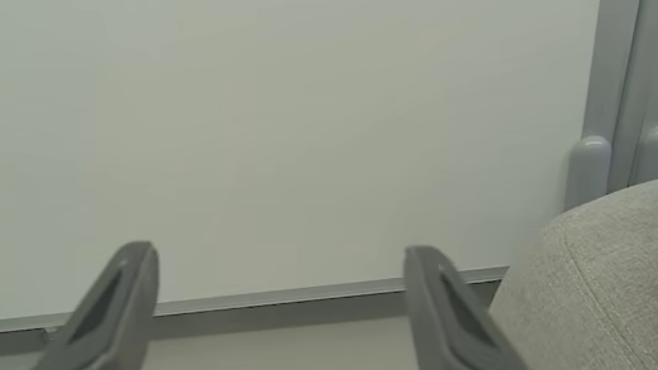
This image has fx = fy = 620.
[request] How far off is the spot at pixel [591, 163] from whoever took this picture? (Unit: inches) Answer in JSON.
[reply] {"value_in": 26.4}
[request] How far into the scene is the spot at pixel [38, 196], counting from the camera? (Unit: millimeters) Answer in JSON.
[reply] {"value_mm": 656}
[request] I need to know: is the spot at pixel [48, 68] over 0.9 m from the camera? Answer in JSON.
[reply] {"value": false}
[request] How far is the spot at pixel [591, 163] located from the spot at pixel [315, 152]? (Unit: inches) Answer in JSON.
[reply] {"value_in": 11.2}
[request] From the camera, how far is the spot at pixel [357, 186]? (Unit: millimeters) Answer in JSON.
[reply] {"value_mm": 682}
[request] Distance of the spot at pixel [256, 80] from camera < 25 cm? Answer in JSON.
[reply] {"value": false}
